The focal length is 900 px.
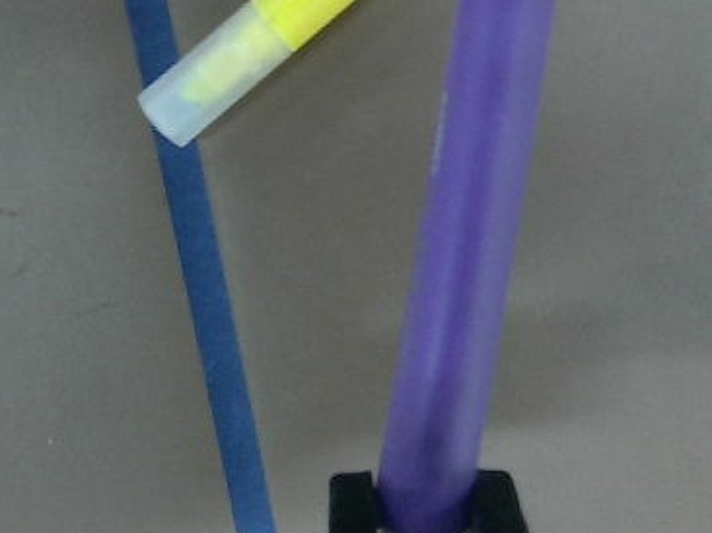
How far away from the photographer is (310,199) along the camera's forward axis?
0.719 ft

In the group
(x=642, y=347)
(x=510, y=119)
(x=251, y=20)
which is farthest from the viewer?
(x=642, y=347)

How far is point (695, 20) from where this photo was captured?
212 millimetres

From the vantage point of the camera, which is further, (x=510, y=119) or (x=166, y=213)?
(x=166, y=213)

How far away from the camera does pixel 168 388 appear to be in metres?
0.227

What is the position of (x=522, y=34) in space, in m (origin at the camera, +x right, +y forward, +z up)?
(0.026, 0.139, 0.036)

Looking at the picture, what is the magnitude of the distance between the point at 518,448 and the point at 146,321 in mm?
97

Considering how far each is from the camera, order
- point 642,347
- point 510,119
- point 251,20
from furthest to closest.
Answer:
point 642,347 → point 251,20 → point 510,119

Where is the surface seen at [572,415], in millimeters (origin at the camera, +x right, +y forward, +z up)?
(54, 227, -37)

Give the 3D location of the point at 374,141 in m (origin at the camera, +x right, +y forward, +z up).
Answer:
(0.004, 0.217, 0.030)

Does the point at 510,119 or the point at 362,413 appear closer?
the point at 510,119

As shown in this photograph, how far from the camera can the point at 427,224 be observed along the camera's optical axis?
0.484 ft

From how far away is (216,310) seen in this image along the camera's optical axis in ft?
0.734

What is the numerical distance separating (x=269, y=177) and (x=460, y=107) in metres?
0.085

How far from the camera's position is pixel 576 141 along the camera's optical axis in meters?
0.217

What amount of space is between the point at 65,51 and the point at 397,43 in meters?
0.080

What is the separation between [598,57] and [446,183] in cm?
9.0

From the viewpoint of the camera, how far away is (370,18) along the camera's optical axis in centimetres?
21.2

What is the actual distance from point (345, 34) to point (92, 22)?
0.061 meters

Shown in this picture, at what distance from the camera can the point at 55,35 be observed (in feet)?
0.700

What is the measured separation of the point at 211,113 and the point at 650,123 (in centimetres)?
10.5

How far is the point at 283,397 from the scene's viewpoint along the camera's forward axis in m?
0.227

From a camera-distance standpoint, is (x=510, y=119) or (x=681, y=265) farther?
(x=681, y=265)
